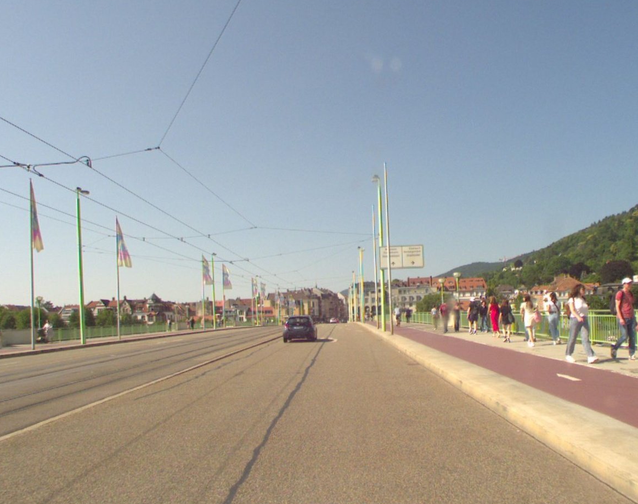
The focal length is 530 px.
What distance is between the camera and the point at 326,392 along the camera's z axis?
965cm

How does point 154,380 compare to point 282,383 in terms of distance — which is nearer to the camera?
point 282,383

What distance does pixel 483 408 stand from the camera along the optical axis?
7.62 meters

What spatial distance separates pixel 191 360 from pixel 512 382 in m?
11.2

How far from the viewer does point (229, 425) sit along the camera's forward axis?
691cm

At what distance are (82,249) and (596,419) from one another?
37.5 m

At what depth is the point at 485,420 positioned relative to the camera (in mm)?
6796

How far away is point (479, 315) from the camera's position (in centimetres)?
2533

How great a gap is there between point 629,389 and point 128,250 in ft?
136

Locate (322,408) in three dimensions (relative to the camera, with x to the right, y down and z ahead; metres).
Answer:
(0.06, 2.40, 8.06)

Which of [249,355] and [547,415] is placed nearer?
[547,415]

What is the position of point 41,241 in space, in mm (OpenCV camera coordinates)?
(-16259, -516, 32200)

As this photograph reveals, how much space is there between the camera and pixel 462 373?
10384 millimetres

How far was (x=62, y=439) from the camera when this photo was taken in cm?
654

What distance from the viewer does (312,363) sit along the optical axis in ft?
49.7

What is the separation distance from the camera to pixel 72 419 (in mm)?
7919

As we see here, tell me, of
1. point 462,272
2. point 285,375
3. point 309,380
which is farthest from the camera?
point 462,272

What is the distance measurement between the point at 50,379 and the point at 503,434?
37.6 feet

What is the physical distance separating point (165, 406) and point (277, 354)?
10550 millimetres

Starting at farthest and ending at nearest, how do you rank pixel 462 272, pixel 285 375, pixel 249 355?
pixel 462 272 > pixel 249 355 > pixel 285 375

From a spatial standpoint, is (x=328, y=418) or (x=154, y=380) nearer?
(x=328, y=418)

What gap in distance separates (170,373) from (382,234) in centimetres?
2537

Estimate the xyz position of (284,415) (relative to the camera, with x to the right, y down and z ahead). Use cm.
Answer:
(-50, 237, 763)
